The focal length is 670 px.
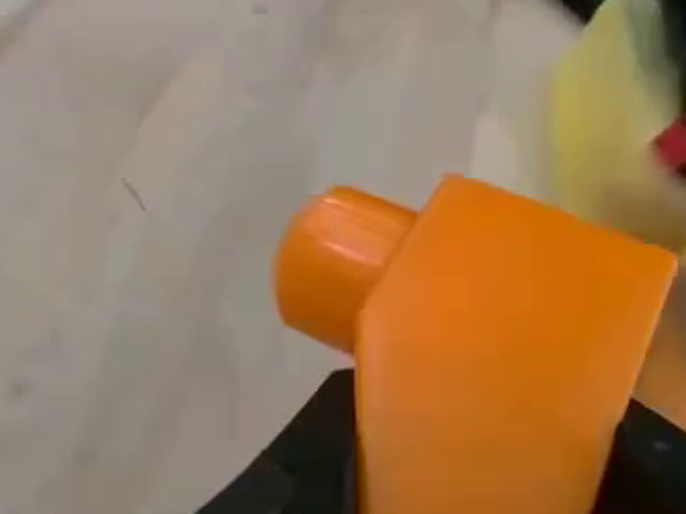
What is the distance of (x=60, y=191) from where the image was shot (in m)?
0.215

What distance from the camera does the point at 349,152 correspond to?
0.296 m

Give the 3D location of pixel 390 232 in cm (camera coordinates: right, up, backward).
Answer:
(0.7, 0.4, -10.1)

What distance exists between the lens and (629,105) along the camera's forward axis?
341mm

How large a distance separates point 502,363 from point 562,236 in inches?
0.91

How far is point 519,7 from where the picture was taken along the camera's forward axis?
0.481 metres

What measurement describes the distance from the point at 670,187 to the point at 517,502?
10.92 inches

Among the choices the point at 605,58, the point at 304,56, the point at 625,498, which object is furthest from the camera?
the point at 605,58

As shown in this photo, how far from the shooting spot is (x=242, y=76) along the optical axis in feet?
0.934

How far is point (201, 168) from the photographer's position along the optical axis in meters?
0.248

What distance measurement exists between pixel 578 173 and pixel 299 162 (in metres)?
0.168

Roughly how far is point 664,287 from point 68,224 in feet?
0.580

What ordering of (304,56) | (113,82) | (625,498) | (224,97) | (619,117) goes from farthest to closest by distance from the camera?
(619,117), (304,56), (224,97), (113,82), (625,498)

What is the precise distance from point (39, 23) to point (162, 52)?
0.043 m

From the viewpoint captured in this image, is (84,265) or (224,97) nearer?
(84,265)

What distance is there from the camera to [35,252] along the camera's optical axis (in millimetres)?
200

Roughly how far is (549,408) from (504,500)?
1.3cm

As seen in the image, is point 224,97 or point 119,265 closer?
point 119,265

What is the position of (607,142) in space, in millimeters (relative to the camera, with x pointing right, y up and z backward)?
(141, 61, -345)

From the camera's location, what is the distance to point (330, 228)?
0.338ft

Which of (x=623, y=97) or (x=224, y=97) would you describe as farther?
(x=623, y=97)

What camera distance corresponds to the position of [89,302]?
200 millimetres

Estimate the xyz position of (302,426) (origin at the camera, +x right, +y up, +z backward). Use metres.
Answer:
(-0.005, -0.021, -0.083)
